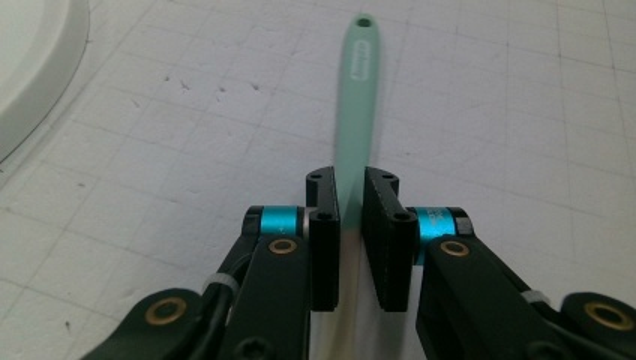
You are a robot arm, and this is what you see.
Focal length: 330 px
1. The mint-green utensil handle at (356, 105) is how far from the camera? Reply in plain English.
Somewhere near 13.6 centimetres.
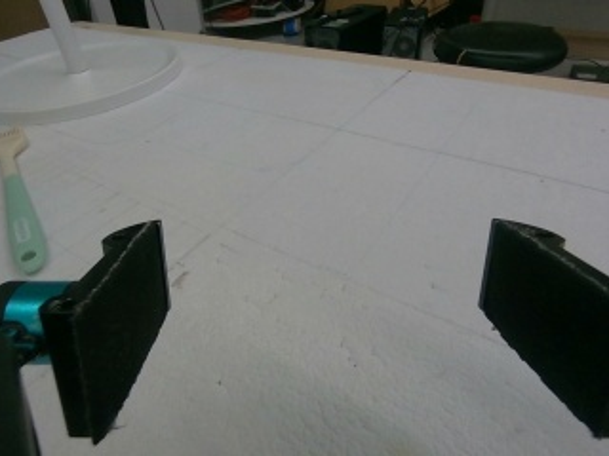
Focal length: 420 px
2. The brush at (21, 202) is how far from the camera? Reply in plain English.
Somewhere near 23.9 centimetres.
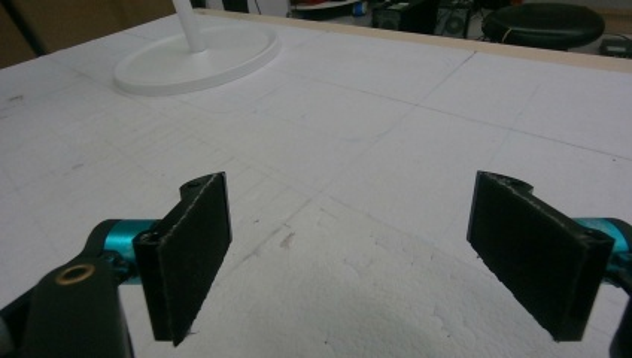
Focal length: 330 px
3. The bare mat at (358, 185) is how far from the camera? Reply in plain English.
Somewhere near 20.0 centimetres.
